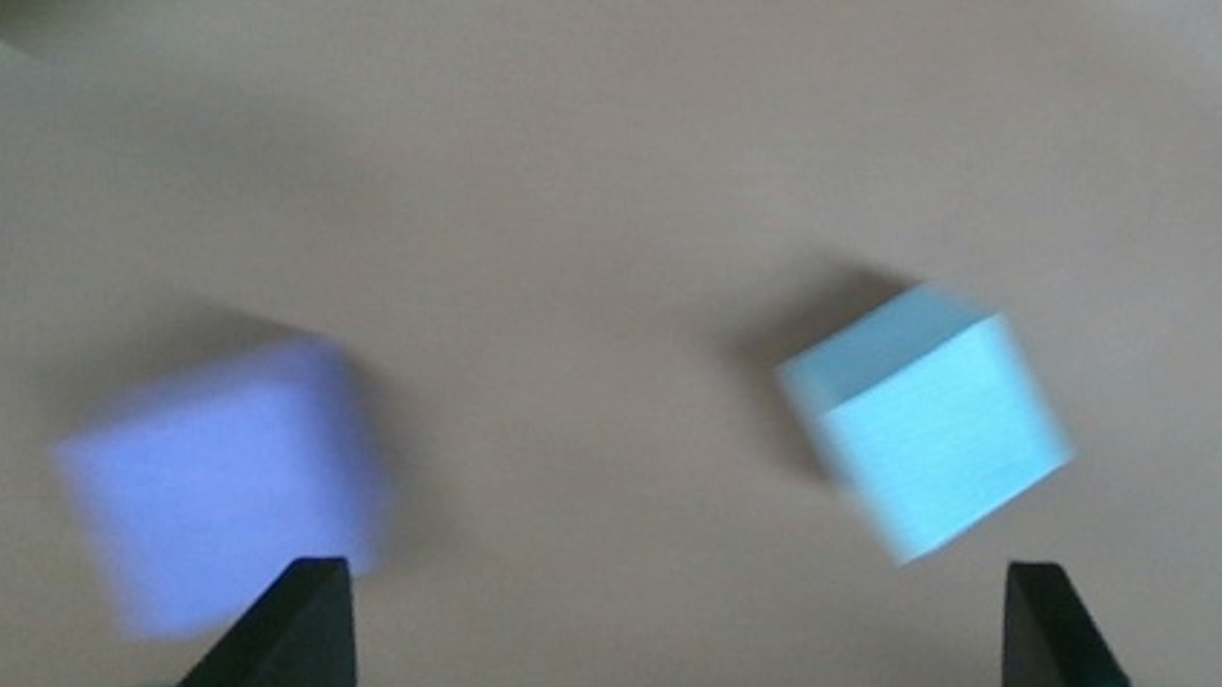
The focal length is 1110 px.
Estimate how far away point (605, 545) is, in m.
0.395
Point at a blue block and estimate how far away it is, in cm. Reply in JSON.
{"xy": [920, 405], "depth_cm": 35.5}
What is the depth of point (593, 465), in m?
0.391
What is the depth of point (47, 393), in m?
0.348
